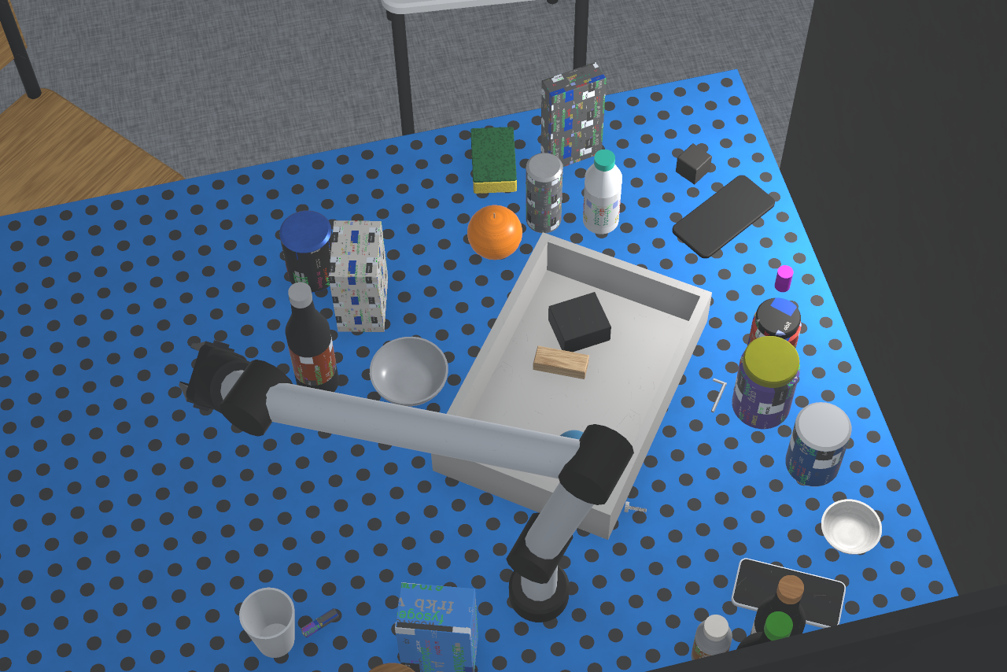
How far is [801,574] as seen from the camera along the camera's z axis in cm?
224.7

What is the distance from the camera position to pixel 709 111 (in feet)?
8.775

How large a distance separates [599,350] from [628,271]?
0.121 m

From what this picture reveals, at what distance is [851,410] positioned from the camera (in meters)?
2.387

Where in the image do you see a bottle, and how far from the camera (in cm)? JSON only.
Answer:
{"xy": [310, 342], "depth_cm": 228.3}

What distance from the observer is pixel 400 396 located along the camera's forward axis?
2.402 meters

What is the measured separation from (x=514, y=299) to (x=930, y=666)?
0.900 meters

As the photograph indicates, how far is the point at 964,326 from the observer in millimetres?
2328

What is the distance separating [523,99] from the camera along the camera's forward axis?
3.877 metres

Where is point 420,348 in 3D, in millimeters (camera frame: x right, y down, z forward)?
(-118, 18, 2426)

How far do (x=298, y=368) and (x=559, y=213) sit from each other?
0.469 meters

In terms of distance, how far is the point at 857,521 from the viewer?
7.515ft

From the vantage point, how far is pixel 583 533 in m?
2.291

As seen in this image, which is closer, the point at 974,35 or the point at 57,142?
the point at 974,35

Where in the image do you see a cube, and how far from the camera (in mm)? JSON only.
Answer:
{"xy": [693, 164], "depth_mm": 2573}

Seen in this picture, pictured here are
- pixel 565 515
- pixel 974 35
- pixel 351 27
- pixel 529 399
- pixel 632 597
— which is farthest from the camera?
pixel 351 27

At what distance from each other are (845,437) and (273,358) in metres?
0.811

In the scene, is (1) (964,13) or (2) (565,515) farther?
(1) (964,13)

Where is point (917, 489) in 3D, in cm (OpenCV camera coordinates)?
(64.5, 23.8, 265.3)
